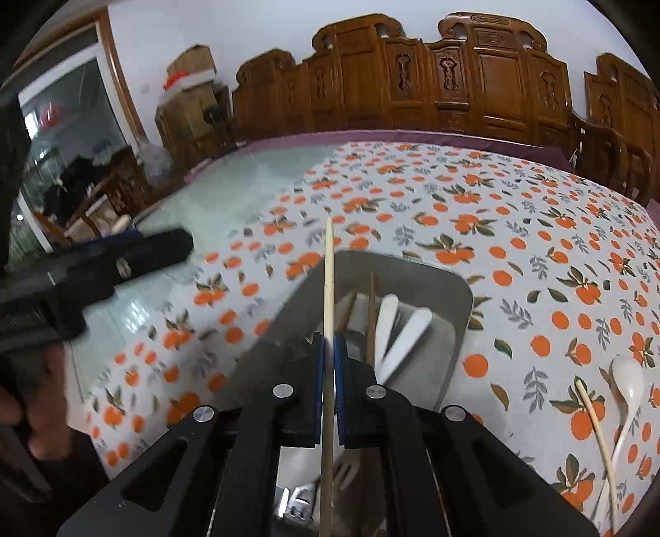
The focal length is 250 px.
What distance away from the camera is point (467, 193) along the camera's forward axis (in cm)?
32.8

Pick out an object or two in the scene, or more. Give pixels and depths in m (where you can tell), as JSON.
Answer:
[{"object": "pale wooden chopstick", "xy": [328, 281], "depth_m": 0.143}, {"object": "steel tray", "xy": [450, 289], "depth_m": 0.171}, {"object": "white spoon", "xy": [627, 380]}]

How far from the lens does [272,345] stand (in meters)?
0.17

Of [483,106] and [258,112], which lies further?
[258,112]

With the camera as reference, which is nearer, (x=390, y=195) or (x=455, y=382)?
(x=455, y=382)

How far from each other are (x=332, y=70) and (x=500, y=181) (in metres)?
1.23

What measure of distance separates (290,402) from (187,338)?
0.23 m

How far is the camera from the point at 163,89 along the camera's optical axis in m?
1.30

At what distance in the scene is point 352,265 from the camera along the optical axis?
0.705 feet

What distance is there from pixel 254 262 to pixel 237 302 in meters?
0.07

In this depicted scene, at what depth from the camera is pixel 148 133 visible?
143.6 cm

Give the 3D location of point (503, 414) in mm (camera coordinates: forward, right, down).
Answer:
(130, 125, 97)

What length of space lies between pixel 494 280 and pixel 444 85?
1.12 metres

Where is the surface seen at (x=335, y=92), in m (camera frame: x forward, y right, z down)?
(1.116, 0.037, -1.016)

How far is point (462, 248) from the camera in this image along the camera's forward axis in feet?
0.83

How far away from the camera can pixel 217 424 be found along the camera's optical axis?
0.06 metres

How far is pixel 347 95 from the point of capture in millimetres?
1089

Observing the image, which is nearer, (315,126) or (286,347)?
(286,347)
